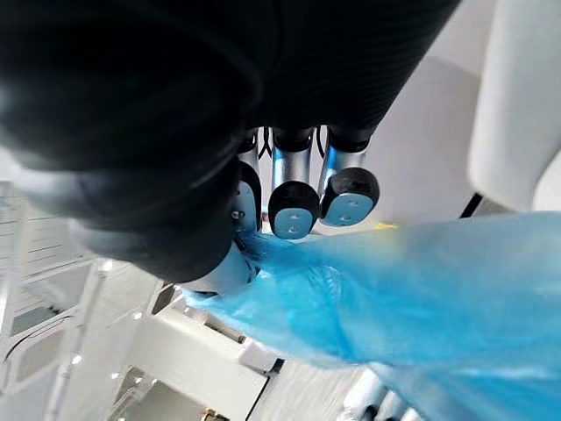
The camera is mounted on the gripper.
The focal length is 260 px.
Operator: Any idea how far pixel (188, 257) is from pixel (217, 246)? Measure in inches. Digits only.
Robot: 0.4
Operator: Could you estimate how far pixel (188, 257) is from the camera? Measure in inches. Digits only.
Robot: 3.0
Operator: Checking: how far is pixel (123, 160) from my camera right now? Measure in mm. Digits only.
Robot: 45
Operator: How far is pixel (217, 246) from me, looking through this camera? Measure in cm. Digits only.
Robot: 8.2
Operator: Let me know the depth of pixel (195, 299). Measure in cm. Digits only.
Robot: 10.3
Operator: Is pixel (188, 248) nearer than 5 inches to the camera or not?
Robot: yes
